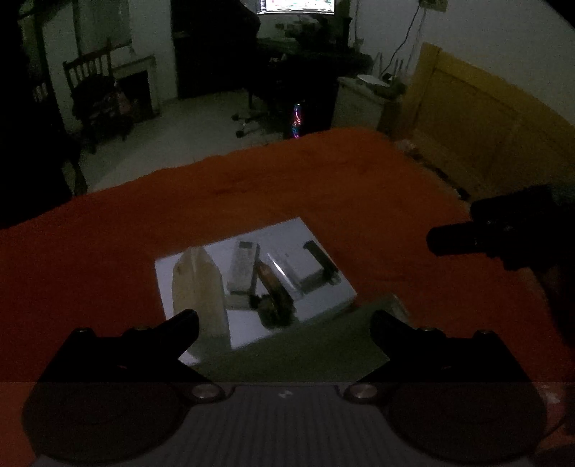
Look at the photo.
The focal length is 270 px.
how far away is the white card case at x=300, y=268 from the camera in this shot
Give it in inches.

19.8 inches from the camera.

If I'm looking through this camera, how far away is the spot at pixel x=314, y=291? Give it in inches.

19.8 inches or so.

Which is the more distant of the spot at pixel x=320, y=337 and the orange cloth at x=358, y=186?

The orange cloth at x=358, y=186 lies farther out.

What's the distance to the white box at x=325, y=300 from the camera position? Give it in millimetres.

Its depth is about 490 millimetres.

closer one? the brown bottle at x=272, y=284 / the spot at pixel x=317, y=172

The brown bottle at x=272, y=284, it seems.

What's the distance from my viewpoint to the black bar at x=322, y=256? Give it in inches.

Somewhere near 20.7 inches.

